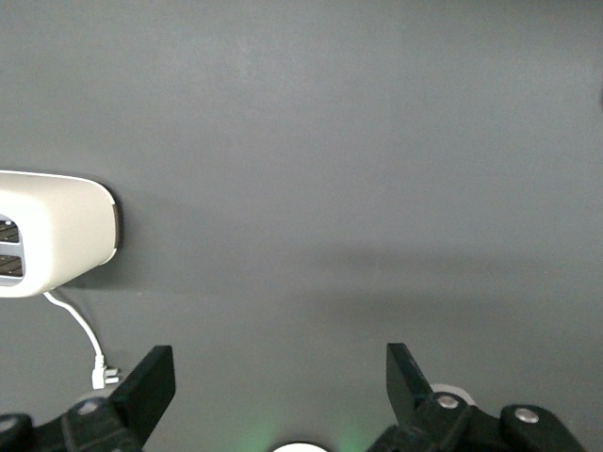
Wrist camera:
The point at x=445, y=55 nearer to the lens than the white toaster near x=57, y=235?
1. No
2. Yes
1

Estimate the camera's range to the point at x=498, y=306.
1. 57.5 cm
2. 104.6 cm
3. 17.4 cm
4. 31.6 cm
1

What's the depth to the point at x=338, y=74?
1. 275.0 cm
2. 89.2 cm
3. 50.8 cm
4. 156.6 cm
3

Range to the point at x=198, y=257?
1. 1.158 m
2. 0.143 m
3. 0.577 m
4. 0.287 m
3

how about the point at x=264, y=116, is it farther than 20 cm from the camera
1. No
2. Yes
2

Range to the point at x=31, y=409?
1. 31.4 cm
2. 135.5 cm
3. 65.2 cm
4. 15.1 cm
3

